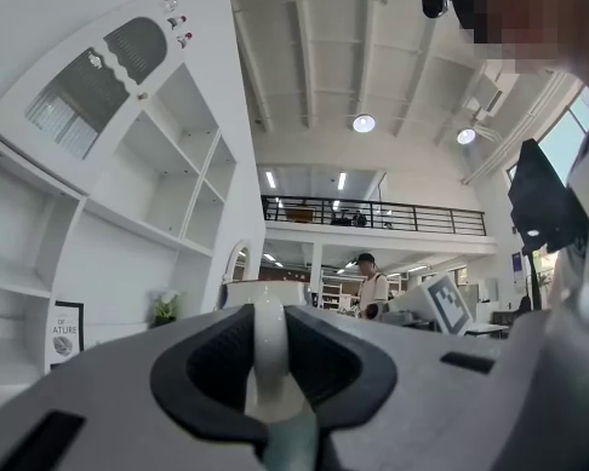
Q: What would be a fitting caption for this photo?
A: A wrist-camera view of a gripper at work beside white shelving in a bright, high-ceilinged room with a balcony.
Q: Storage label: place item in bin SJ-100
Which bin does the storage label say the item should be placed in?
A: The label says the item should go in bin SJ-100.
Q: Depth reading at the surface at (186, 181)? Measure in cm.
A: 72.5 cm.
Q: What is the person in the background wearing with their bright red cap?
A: The cap is not red but dark, and the person is wearing a light-coloured top.
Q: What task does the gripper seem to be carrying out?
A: Gripping a mug by its handle
